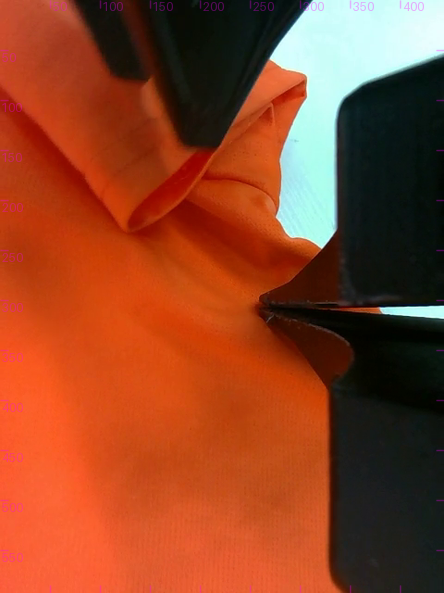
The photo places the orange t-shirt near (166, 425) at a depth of five inches.
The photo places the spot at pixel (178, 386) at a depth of five inches.
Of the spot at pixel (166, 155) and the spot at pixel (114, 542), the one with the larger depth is the spot at pixel (166, 155).
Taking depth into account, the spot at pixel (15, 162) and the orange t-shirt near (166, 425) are four inches apart.
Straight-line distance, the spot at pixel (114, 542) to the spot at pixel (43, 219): four inches.
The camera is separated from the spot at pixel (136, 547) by four inches.
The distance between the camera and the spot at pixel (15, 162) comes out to five inches.
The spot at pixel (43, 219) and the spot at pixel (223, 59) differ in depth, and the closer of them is the spot at pixel (223, 59).
